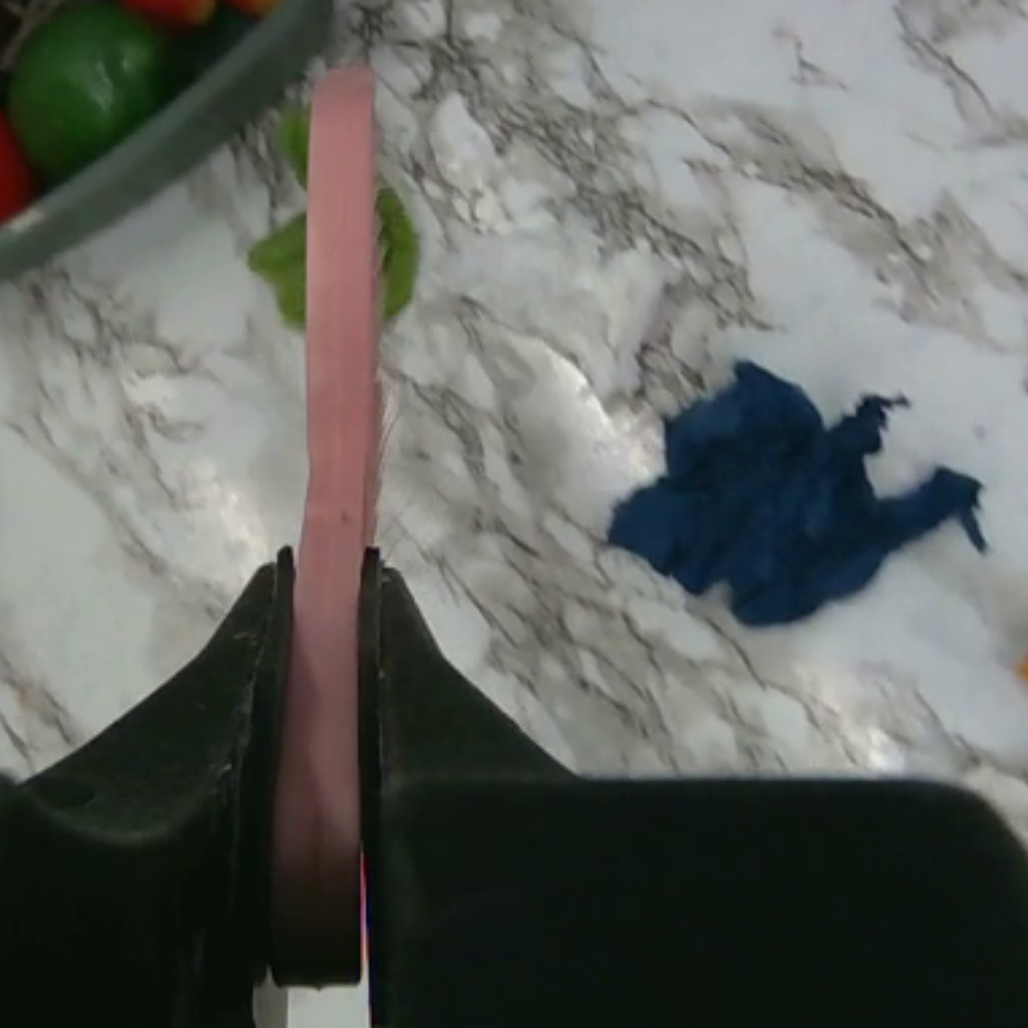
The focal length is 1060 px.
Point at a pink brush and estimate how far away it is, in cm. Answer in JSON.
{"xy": [313, 889], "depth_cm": 10.8}
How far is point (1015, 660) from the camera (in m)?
0.342
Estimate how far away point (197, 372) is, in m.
0.433
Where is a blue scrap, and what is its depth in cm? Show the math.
Position in the image: (762, 504)
Edge pixels: (745, 624), (876, 398)
Apparent span = sqrt((876 - 745)^2 + (624 - 398)^2) = 261 px
Actual span ≈ 8.5 cm
Distance = focal length * actual span / apparent span = 1060 * 8.5 / 261 = 34.5 cm
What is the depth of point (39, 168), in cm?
42.0
